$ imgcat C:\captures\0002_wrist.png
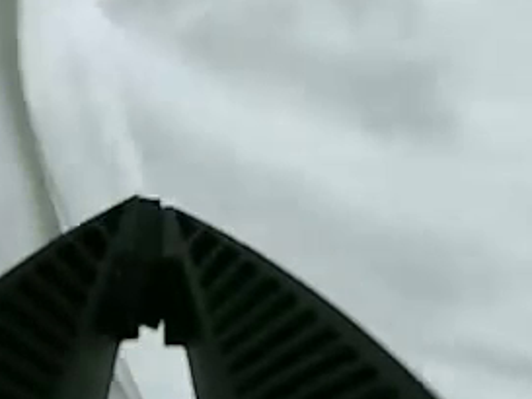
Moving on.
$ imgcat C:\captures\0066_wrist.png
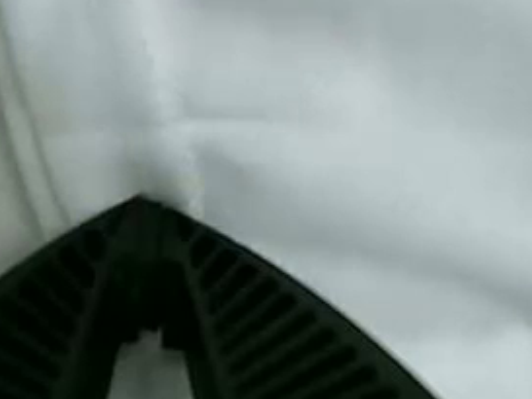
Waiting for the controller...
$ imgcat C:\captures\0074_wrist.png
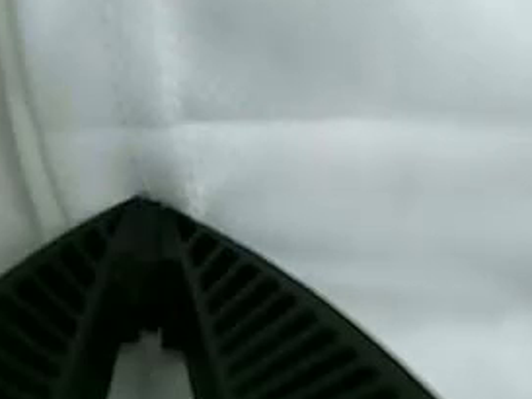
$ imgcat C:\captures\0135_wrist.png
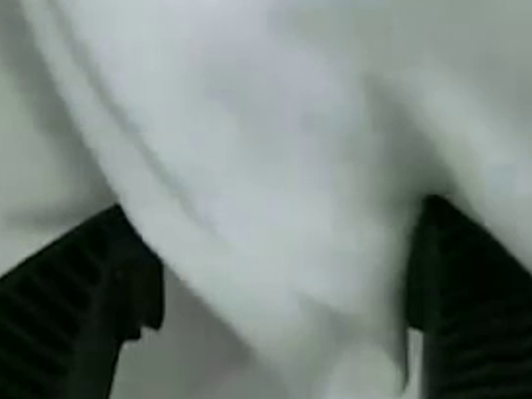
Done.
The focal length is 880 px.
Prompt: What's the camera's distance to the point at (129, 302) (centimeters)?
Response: 12.2cm.

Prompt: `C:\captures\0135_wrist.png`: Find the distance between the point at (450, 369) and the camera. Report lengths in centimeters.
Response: 9.9cm.

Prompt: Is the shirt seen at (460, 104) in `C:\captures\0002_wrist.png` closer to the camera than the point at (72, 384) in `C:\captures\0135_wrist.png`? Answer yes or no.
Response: No.

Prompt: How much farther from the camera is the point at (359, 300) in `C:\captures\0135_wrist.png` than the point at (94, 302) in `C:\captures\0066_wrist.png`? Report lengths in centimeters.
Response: 3.1cm.

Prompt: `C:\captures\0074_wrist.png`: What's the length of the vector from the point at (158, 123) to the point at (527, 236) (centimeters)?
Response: 6.9cm.

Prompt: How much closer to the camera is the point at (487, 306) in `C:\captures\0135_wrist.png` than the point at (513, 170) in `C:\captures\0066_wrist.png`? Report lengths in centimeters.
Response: 3.5cm.

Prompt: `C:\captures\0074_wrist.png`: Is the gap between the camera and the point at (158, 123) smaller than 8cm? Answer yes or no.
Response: No.

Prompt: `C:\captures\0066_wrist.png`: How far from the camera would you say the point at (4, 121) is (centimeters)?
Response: 12.0cm.

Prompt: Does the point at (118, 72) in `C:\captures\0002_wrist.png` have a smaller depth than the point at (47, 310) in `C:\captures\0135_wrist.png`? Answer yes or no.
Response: No.

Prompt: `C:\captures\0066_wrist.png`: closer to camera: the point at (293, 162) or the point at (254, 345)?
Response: The point at (254, 345).

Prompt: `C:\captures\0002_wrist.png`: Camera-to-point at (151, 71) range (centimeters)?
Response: 18.6cm.

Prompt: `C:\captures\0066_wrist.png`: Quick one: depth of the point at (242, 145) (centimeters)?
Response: 12.8cm.

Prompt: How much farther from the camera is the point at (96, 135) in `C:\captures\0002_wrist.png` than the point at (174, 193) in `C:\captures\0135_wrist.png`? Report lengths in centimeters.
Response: 6.1cm.

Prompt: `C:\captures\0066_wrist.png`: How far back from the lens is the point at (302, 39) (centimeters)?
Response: 12.7cm.

